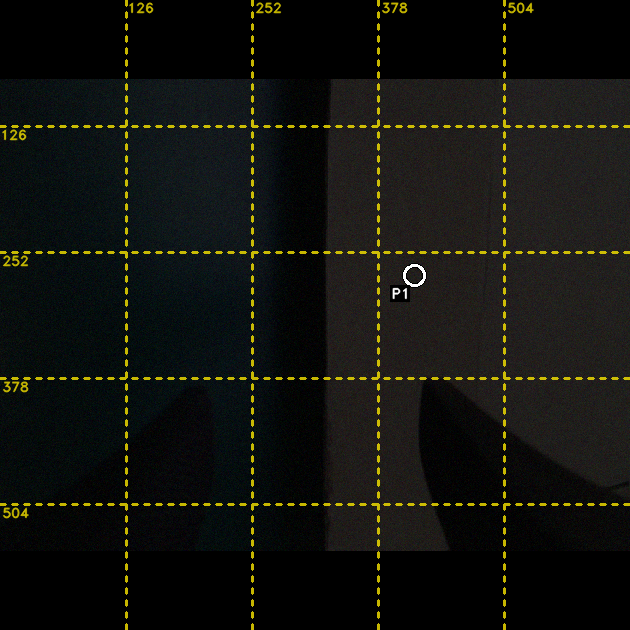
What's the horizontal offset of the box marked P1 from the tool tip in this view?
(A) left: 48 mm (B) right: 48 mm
B
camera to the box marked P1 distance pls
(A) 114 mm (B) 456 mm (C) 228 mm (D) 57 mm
C
